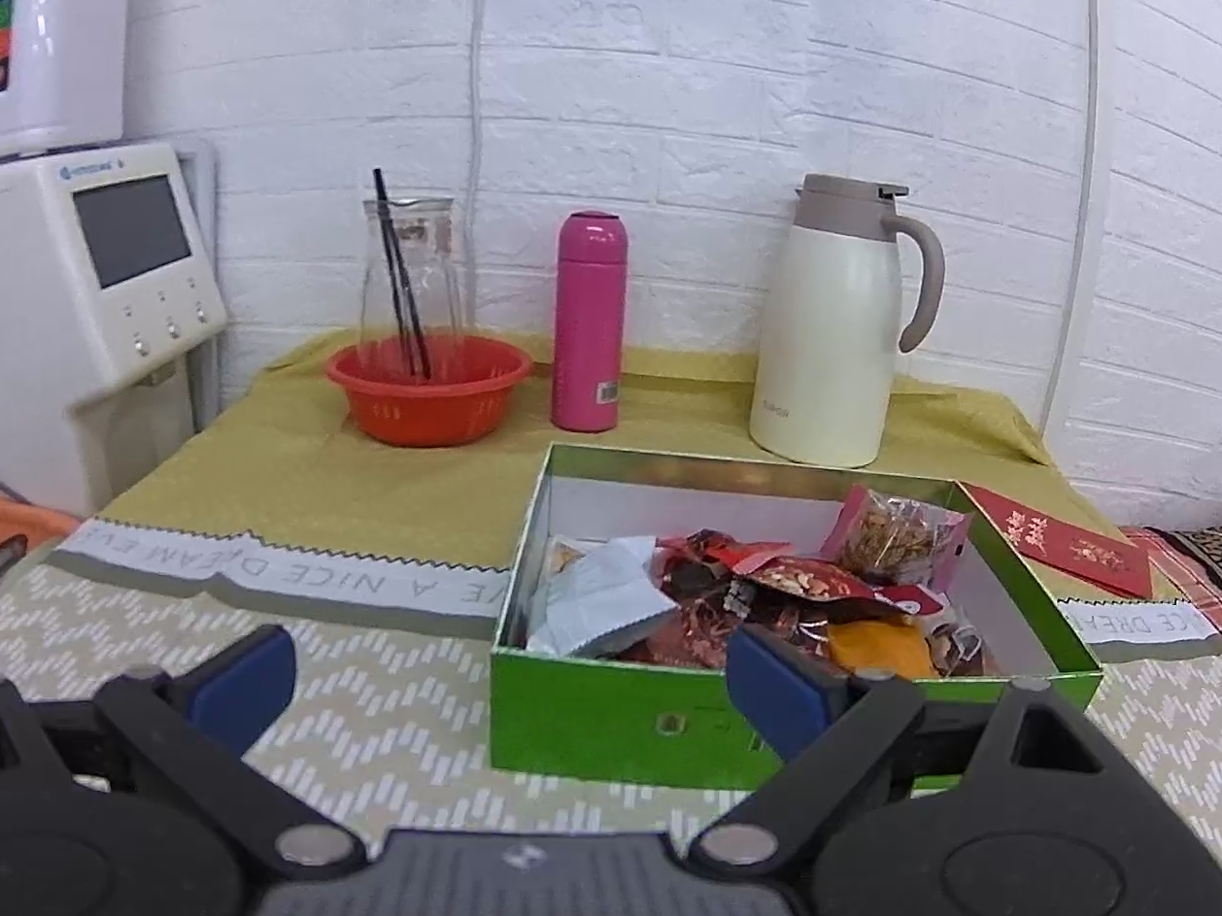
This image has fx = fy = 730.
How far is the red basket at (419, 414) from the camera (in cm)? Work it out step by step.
Real span ≈ 14.4 cm
Edge pixels: (347, 400), (513, 386)
Span in the image = √((513 - 347)² + (400 - 386)²) = 167 px
Depth = focal length · real span / span in the image = 730 · 14.4 / 167 = 62.9 cm
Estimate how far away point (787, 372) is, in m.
0.622
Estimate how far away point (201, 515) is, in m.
0.486
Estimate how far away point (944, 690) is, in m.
0.244
